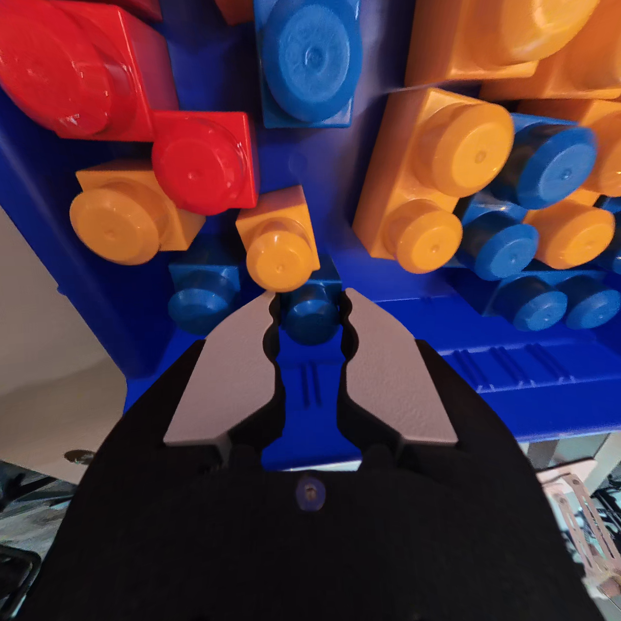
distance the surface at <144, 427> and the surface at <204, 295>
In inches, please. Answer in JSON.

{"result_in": 2.3}

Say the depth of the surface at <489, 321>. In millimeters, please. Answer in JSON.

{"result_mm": 174}

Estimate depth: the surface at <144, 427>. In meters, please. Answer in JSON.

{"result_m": 0.065}

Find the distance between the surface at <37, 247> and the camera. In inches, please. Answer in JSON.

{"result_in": 3.8}

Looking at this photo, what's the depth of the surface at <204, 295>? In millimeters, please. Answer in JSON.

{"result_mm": 112}

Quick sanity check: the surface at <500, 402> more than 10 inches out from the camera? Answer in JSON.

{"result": false}

